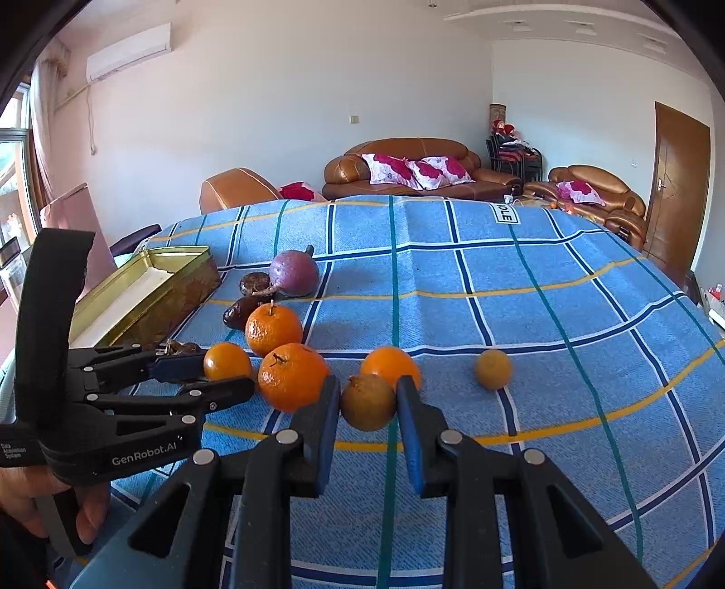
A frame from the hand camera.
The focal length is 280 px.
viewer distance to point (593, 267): 0.239 metres.
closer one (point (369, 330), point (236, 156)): Point (369, 330).
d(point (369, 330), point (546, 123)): 4.308 metres.
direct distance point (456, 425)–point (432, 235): 0.235 metres.
